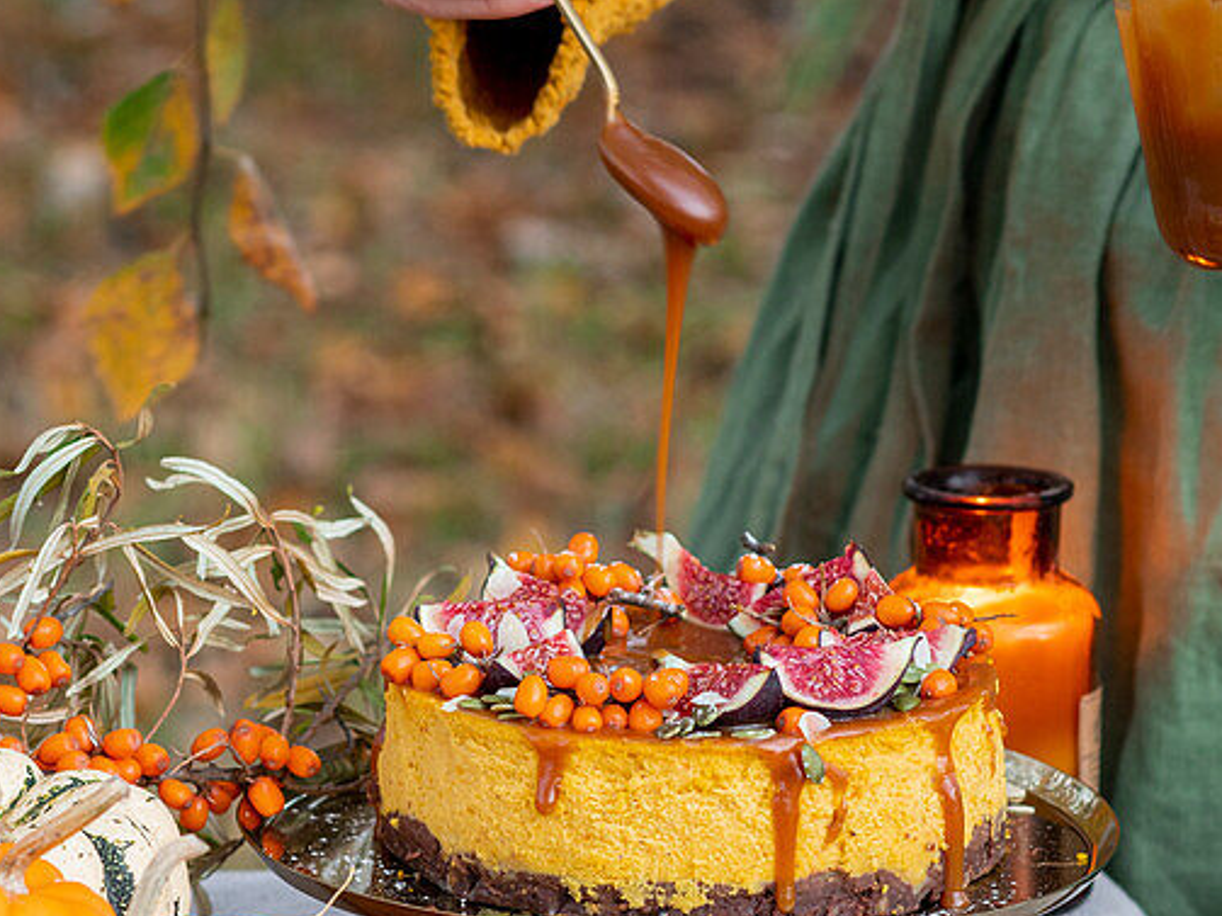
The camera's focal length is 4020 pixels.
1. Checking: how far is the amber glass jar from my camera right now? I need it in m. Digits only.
1.48
